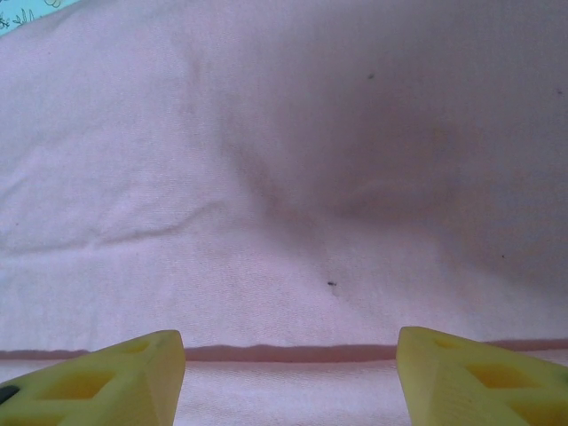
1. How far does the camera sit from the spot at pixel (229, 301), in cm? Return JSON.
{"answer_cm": 15.2}
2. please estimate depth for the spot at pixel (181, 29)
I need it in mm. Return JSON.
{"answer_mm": 153}
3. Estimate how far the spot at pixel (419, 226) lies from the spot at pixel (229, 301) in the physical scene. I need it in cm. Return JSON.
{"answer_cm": 8.5}
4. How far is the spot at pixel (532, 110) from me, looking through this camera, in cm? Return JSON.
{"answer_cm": 10.9}
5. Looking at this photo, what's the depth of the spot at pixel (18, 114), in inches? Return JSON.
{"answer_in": 7.7}
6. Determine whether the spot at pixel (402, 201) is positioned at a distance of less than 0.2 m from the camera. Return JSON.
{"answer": true}
